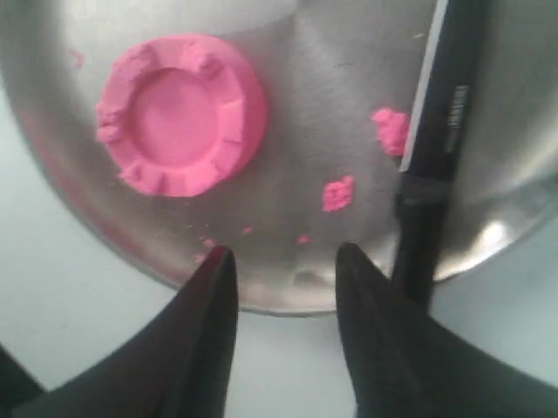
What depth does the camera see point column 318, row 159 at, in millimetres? Around 197 millimetres.
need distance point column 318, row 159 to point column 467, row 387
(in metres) Around 0.14 metres.
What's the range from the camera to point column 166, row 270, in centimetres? Around 21 centimetres.
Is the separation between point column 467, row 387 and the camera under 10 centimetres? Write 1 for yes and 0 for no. 1
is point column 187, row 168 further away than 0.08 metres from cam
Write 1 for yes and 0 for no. 1
